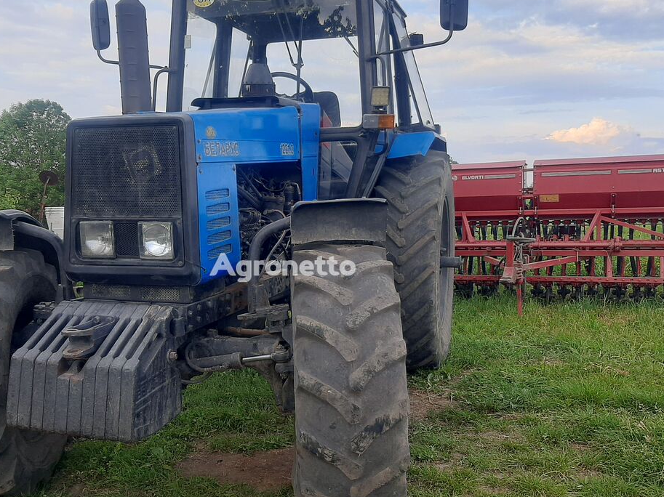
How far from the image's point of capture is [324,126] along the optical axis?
179 inches

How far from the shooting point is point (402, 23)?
5730mm

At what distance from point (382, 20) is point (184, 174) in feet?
7.48

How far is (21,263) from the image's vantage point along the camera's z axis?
3.46 metres

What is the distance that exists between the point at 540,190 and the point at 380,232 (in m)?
5.28

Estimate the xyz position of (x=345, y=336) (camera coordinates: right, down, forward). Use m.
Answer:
(0.05, 0.35, 2.84)

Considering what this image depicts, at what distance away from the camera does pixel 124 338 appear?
3048 millimetres

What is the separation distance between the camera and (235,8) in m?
4.55

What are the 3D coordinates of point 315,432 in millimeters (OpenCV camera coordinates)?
(-66, 724, 2798)

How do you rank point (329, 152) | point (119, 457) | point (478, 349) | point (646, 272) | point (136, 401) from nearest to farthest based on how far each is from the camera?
point (136, 401), point (119, 457), point (329, 152), point (478, 349), point (646, 272)

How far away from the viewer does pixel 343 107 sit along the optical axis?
466cm

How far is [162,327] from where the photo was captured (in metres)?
3.11

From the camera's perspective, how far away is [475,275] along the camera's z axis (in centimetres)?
787

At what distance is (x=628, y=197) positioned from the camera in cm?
783

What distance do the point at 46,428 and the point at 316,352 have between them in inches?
46.9

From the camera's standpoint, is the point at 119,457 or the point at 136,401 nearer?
the point at 136,401

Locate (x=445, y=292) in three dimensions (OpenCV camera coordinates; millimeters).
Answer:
(910, 356, 5848)

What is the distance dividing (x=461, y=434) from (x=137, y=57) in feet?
10.3

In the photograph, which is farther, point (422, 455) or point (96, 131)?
point (422, 455)

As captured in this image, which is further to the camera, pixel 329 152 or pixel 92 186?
pixel 329 152

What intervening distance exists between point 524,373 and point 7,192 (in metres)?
14.7

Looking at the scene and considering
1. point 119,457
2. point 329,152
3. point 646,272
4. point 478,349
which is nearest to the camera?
point 119,457

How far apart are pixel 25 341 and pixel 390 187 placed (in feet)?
8.29
